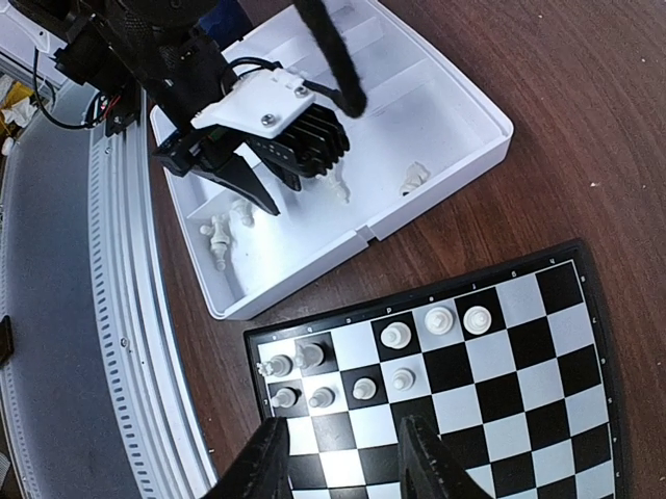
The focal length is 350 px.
Q1. How far does the TCP still need to travel forward to reach the level of the pawn @ column 323, row 399 (centimetres)?
A1. approximately 11.6 cm

Q2. Is the board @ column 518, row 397 right of the gripper or left of it?
A2. right

Q3. Tell me the distance from the camera to the board. [centimetres]
A3. approximately 21.1 cm

Q4. What's the sideways correction so the jaws line up with the pawn @ column 323, row 399 (centimetres)?
A4. left 1.3 cm

